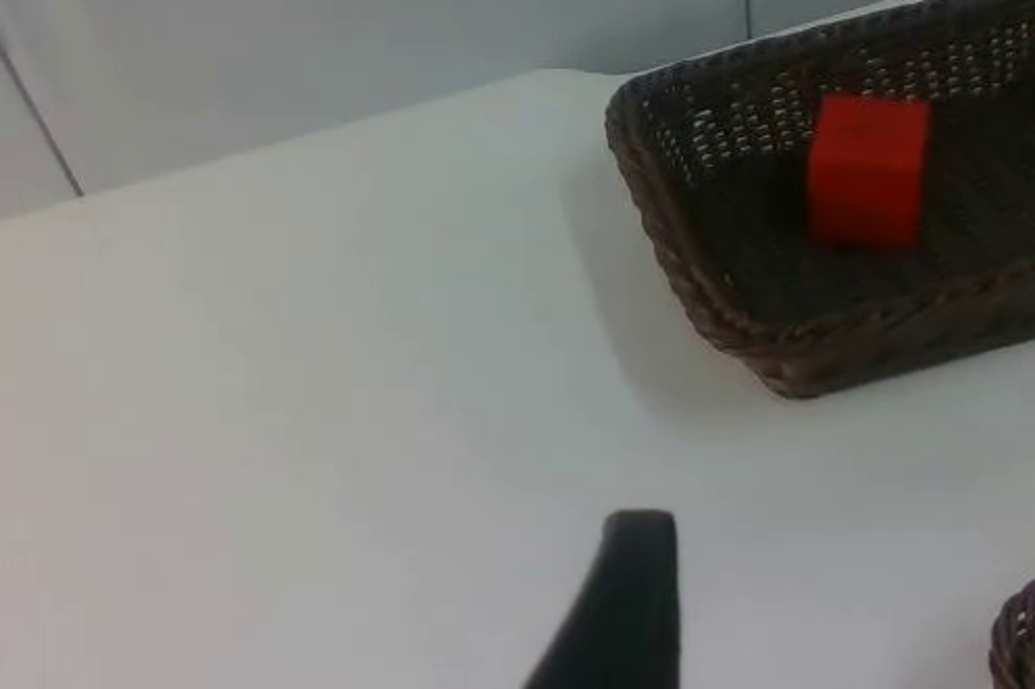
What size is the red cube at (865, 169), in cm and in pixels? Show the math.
Real size ≈ 6.7 cm
Edge pixels: (859, 243), (872, 98)
Size in the image = √((872 - 859)² + (243 - 98)²) = 146 px
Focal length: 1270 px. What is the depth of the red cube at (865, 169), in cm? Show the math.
Depth = focal length × real size / size in the image = 1270 × 6.7 / 146 = 58.3 cm
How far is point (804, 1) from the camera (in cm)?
78.1
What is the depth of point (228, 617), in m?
0.513
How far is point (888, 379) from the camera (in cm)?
56.6
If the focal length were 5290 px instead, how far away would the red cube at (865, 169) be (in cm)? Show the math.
Depth = focal length × real size / size in the image = 5290 × 6.7 / 146 = 242.8 cm
